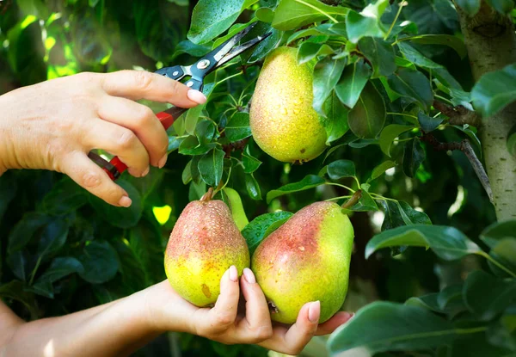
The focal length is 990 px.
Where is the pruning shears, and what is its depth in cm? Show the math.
Pixel: (191, 83)
Edges: (101, 167), (256, 22)
Size in pixels = √((256 - 101)² + (167 - 22)²) = 212 px
Real size ≈ 17.3 cm
Depth = focal length × real size / size in pixels = 990 × 17.3 / 212 = 80.8 cm
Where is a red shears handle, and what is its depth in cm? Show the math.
Pixel: (166, 124)
Edges: (108, 175), (181, 107)
Size in pixels = √((181 - 108)² + (175 - 107)²) = 100 px
Real size ≈ 8.0 cm
Depth = focal length × real size / size in pixels = 990 × 8.0 / 100 = 79.2 cm
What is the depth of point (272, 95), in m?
0.750
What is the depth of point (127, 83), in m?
0.776
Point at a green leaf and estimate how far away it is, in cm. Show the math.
Pixel: (426, 238)
Edges: (372, 237), (479, 248)
Size in pixels = √((479 - 372)² + (248 - 237)²) = 108 px
Real size ≈ 6.7 cm
Depth = focal length × real size / size in pixels = 990 × 6.7 / 108 = 61.4 cm
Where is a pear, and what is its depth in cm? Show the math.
Pixel: (306, 261)
Edges: (276, 320), (335, 203)
Size in pixels = √((335 - 276)² + (320 - 203)²) = 131 px
Real size ≈ 9.9 cm
Depth = focal length × real size / size in pixels = 990 × 9.9 / 131 = 74.8 cm
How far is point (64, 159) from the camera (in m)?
0.767
